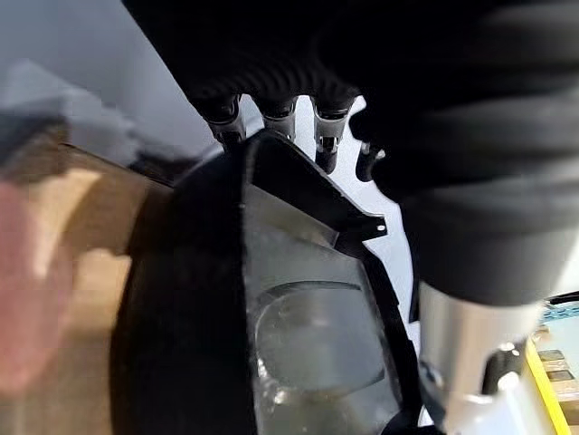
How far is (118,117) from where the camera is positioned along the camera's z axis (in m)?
0.148

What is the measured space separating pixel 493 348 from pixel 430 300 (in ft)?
0.057

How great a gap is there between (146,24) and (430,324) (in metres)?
0.101

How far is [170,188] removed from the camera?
5.95 inches

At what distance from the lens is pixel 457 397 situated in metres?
0.078

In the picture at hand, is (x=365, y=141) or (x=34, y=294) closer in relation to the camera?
(x=365, y=141)

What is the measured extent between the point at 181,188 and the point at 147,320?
58 millimetres

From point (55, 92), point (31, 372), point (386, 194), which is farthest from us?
point (55, 92)

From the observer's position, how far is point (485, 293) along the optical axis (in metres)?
0.061

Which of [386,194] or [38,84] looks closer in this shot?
[386,194]

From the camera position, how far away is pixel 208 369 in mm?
90

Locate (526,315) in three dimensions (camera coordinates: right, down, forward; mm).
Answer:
(50, 18, 62)

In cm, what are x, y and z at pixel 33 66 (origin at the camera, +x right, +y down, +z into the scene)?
(-11.4, -7.3, 12.2)

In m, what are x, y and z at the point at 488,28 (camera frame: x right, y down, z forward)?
(0.027, -0.029, 0.040)

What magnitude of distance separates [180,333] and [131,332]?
0.030 m

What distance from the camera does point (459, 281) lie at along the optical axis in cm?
6.2

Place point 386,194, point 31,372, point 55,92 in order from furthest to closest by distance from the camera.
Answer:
point 55,92 > point 31,372 > point 386,194

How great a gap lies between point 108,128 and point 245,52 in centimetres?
11.5

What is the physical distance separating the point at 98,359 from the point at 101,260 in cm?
3.8

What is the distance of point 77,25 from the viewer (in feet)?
0.429

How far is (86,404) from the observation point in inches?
3.98

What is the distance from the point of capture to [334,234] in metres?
0.259

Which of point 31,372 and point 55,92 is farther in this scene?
point 55,92
